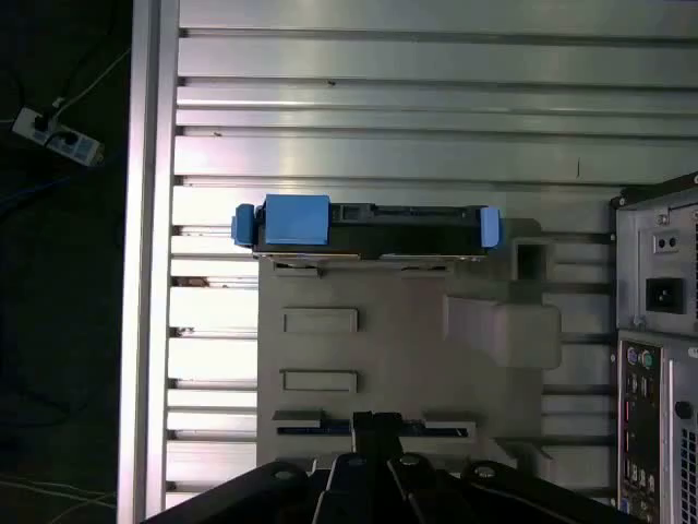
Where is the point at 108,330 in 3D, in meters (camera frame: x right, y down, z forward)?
(-0.641, 0.171, 1.158)

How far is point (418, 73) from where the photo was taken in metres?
0.34

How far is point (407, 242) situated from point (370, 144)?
0.18 meters

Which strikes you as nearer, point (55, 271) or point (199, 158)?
point (199, 158)

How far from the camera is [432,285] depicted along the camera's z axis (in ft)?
1.08

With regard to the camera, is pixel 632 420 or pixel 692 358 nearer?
pixel 692 358

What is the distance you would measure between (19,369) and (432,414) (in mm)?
1262

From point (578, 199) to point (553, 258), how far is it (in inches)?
3.05

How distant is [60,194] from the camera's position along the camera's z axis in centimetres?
116.4

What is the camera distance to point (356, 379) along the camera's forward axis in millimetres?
319

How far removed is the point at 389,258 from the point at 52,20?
4.724ft

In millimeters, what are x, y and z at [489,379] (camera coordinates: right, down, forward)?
(108, 85, 327)

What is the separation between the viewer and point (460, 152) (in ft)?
1.12

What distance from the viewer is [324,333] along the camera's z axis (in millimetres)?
327

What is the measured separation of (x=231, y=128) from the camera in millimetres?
345

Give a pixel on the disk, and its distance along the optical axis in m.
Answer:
[371, 225], 0.184 m

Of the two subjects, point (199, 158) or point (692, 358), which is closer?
point (692, 358)

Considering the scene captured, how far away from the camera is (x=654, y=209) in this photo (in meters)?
0.31
